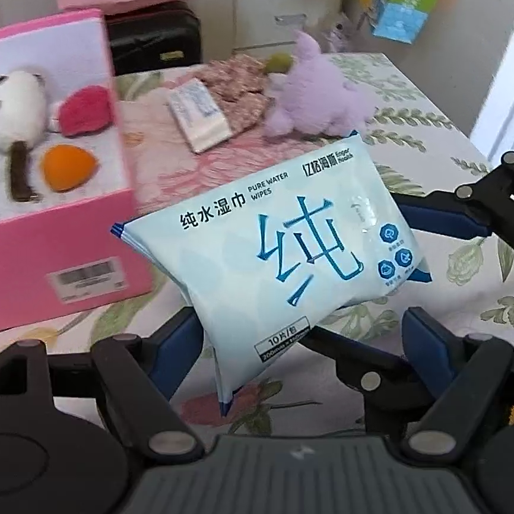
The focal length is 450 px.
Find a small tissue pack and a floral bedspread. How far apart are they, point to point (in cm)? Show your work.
Small tissue pack: pixel (200, 119), depth ≈ 42.0 cm
Floral bedspread: pixel (443, 136), depth ≈ 50.6 cm
Gap across the image ≈ 26.8 cm
Depth gap = 50.6 - 42.0 = 8.6 cm
Total distance = sqrt(gap across the image^2 + depth gap^2) = sqrt(26.8^2 + 8.6^2) = 28.1 cm
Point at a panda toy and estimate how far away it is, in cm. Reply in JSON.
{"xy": [13, 113], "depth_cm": 35.1}
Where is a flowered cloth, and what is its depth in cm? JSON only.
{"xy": [235, 95], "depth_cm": 45.1}
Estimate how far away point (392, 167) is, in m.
0.452
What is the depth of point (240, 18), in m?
1.174
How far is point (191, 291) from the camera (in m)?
0.151
